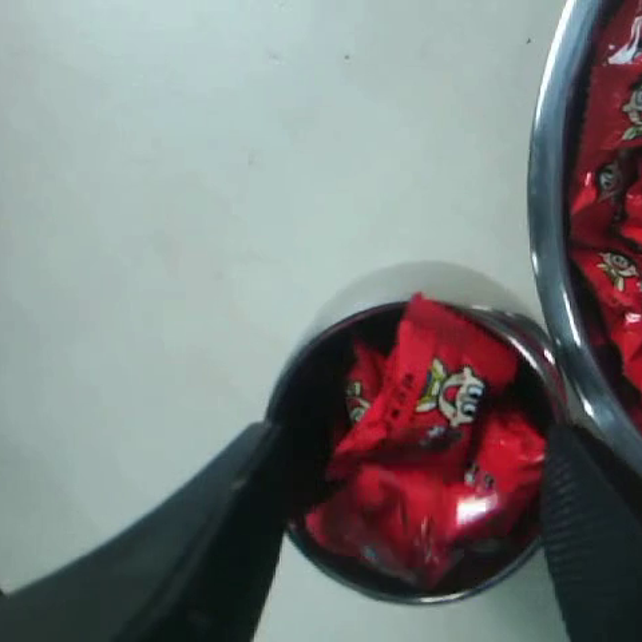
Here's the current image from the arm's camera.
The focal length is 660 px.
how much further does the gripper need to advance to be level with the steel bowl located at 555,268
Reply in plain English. The forward distance from the fingertips along the gripper's pointing direction to the steel bowl located at 555,268 is 0.064 meters.
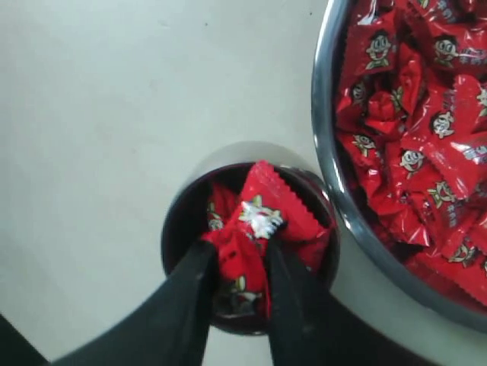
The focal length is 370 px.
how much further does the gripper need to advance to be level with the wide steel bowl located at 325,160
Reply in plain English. The forward distance from the fingertips along the gripper's pointing direction to the wide steel bowl located at 325,160 is 0.063 meters.
